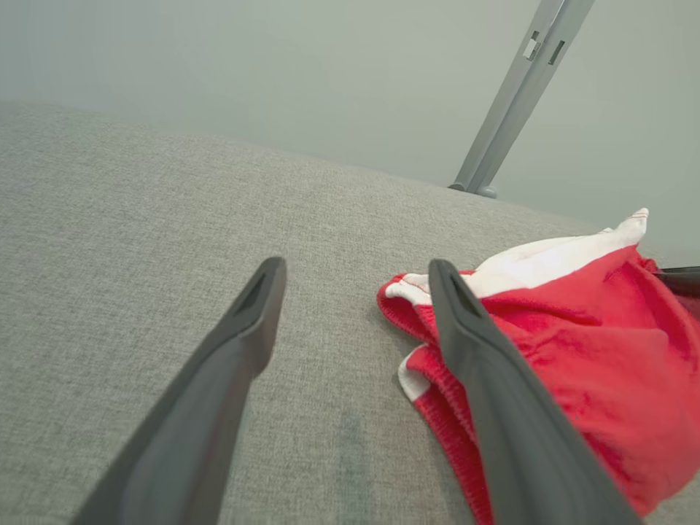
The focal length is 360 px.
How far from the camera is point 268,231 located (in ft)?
0.752

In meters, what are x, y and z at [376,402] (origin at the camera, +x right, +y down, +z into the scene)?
(0.012, 0.063, 0.163)

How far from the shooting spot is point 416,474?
0.479 ft

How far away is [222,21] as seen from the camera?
501 millimetres

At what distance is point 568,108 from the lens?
58.4 centimetres

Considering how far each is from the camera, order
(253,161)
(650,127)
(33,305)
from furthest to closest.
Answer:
(650,127) > (253,161) > (33,305)

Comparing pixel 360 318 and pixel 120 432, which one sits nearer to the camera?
pixel 120 432

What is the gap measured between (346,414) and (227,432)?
9.6cm

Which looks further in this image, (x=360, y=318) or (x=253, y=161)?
(x=253, y=161)

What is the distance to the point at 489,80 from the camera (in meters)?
0.552

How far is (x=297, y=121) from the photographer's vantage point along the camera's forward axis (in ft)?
1.968

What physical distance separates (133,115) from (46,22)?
174 millimetres

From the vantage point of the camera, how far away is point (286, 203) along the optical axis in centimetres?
25.8

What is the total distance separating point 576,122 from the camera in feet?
1.965

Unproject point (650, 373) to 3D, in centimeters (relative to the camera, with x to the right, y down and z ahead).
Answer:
(11.4, 4.2, 13.4)

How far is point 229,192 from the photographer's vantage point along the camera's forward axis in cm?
25.2

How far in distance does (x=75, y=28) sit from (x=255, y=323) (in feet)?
2.284

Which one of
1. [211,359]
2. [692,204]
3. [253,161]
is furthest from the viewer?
[692,204]

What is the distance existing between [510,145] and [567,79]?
0.129 meters

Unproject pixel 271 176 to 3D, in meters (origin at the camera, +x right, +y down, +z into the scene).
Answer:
(-0.063, -0.070, 0.284)

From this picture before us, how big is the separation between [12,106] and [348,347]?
356 millimetres

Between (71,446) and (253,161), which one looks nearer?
(71,446)

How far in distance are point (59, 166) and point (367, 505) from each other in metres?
0.276
